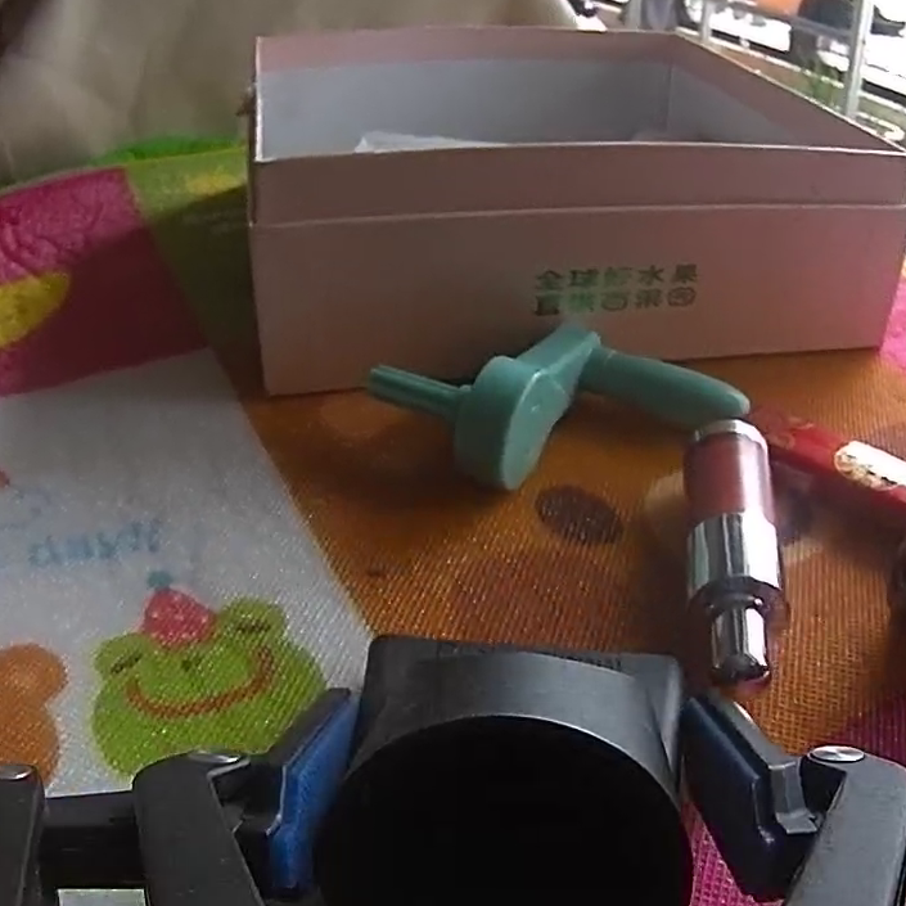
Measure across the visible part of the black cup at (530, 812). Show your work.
Physical span ≈ 4.0 cm
Edge pixels: (333, 798), (684, 824)
Span in pixels = √((684 - 333)² + (824 - 798)²) = 352 px
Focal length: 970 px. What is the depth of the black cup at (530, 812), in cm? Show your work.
Depth = focal length · physical span / span in pixels = 970 · 4.0 / 352 = 11.0 cm
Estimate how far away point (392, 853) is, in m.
0.105
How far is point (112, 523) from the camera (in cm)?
21.1
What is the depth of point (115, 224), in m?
0.364
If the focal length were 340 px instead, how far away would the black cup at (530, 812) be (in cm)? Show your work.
Depth = focal length · physical span / span in pixels = 340 · 4.0 / 352 = 3.9 cm
